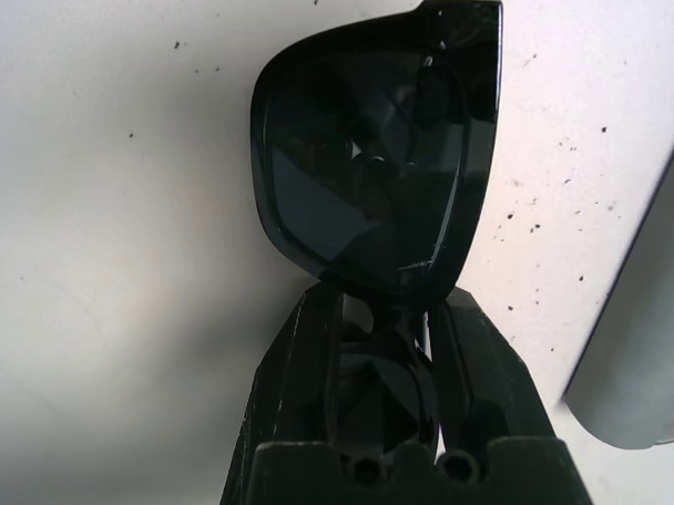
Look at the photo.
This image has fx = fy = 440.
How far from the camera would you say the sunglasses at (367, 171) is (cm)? 9.2
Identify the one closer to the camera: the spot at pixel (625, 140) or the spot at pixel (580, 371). spot at pixel (625, 140)
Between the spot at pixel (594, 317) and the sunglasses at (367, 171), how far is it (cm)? 11.4
